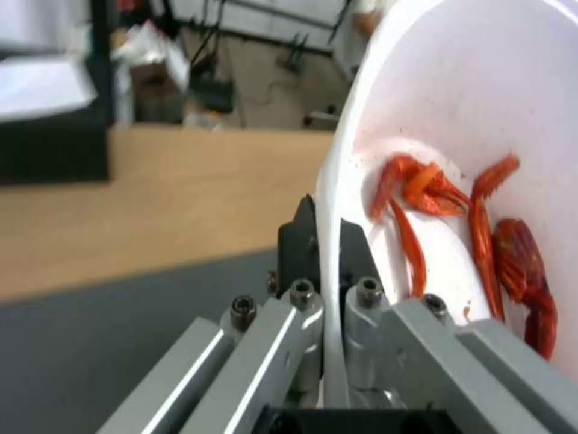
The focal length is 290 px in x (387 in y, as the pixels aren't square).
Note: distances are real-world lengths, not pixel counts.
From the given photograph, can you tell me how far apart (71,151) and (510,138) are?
494mm

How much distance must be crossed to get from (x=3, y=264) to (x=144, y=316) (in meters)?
0.176

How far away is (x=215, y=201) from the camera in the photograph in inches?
20.78

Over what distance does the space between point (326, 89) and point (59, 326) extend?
8.847 feet

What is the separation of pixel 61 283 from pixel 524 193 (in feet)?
1.611

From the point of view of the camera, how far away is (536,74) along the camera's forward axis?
182 millimetres

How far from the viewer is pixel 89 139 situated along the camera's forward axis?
1.328ft

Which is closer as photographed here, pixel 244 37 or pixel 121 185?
pixel 121 185

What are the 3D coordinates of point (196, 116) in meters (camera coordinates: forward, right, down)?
(1.680, -0.534, -0.433)

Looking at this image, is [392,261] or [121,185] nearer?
[392,261]

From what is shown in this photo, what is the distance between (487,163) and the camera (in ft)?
0.712

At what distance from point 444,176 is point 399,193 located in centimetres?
3.7

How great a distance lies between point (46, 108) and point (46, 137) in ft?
0.108

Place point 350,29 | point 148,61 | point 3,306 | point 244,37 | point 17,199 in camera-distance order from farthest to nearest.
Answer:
point 244,37 → point 350,29 → point 148,61 → point 17,199 → point 3,306

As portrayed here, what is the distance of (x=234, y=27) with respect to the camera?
271.7cm

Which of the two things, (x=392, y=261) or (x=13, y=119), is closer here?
(x=392, y=261)

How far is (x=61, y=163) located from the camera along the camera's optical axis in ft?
1.292

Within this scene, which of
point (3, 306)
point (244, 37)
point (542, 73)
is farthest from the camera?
point (244, 37)

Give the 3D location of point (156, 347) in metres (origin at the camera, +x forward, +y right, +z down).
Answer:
(0.362, -0.165, 0.122)

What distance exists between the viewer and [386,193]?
0.200 metres

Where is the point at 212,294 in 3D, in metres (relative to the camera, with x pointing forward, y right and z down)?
(0.426, -0.112, 0.085)

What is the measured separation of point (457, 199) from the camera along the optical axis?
21.7 centimetres

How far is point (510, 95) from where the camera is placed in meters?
0.192
